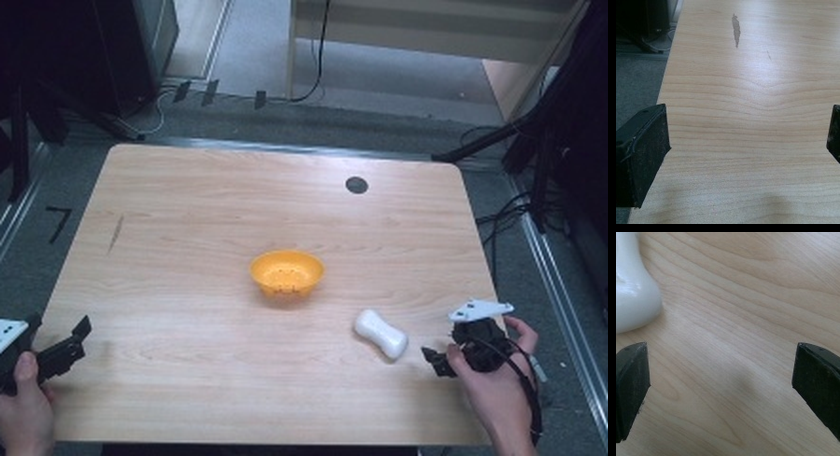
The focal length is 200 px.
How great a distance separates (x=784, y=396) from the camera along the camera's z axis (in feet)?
0.457

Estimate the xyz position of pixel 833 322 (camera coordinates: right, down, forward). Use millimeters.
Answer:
(77, -16, 158)

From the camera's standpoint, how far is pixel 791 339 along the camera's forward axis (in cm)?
14.9

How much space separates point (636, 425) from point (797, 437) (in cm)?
10.2

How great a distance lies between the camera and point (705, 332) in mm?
139

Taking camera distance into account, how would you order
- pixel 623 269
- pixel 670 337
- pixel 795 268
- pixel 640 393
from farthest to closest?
pixel 795 268 > pixel 670 337 > pixel 623 269 > pixel 640 393

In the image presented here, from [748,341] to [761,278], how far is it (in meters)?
0.051

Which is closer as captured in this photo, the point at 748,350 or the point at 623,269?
the point at 623,269

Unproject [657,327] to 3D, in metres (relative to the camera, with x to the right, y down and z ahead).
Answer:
(-0.048, -0.011, 0.134)

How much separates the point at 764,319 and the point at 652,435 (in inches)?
4.22

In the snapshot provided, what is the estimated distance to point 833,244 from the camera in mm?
174

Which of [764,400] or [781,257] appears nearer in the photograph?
[764,400]

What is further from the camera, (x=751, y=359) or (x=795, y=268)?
(x=795, y=268)

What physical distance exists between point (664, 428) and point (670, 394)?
0.067 ft

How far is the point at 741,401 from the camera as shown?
0.133 meters

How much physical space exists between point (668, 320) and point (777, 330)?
0.077m

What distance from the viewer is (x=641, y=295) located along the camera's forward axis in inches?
4.40

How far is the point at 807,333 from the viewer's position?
0.501 ft

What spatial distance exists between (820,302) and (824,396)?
0.099 m

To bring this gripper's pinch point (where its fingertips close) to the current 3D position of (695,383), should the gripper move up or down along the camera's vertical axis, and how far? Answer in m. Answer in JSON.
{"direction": "down", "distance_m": 0.019}

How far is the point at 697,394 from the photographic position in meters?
0.129

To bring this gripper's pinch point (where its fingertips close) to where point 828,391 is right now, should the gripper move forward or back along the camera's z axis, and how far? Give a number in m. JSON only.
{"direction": "back", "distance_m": 0.033}

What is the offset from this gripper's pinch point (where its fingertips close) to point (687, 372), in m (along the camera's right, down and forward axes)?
(-0.023, 0.012, 0.018)

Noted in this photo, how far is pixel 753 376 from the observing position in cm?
13.9

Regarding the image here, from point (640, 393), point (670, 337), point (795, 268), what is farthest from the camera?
point (795, 268)

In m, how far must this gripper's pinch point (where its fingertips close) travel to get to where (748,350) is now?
0.034

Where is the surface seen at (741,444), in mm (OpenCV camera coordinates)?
(8, 63, 128)
